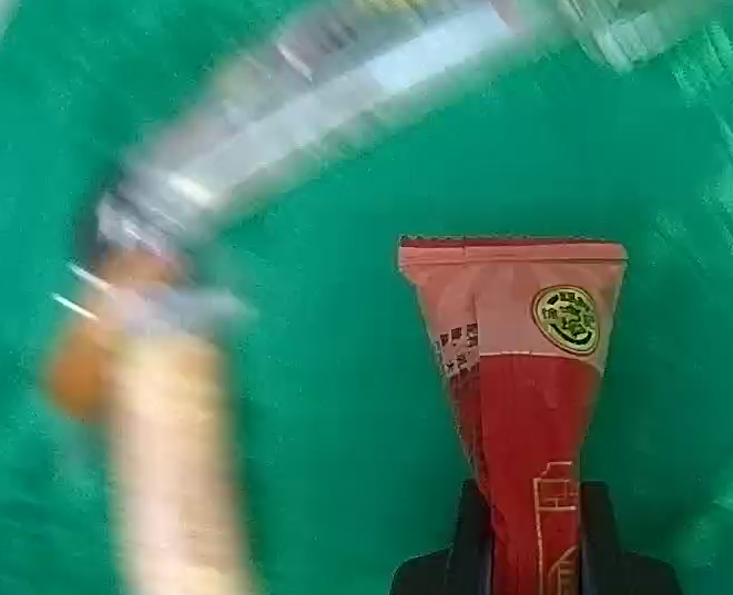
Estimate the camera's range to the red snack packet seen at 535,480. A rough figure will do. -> Around 10 centimeters.
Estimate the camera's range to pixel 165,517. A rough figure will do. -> Around 17 centimeters.
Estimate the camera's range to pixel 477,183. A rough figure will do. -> Around 18 centimeters.
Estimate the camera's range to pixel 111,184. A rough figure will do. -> Around 24 centimeters.
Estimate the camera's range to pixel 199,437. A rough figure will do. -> Around 18 centimeters.
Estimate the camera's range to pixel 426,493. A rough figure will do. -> Around 16 centimeters.
